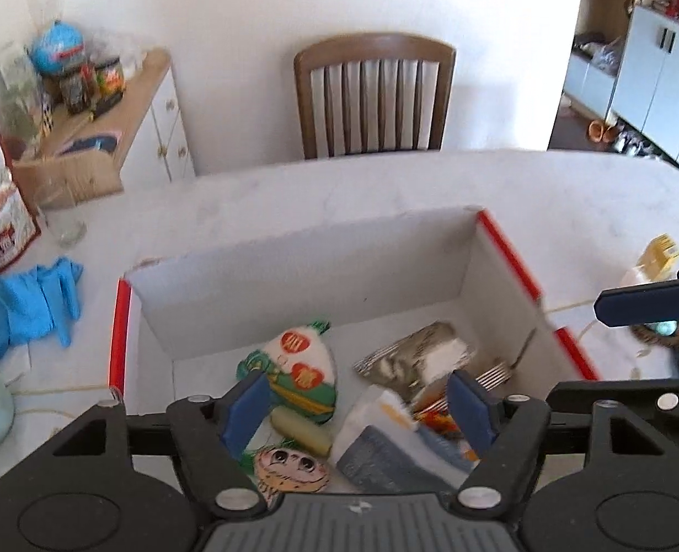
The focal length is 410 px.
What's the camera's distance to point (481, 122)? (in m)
1.303
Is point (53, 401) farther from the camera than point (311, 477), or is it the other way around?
point (53, 401)
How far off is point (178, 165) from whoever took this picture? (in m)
0.964
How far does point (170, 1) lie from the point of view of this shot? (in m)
0.829
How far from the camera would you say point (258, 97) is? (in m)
1.091
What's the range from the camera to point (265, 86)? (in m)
1.073
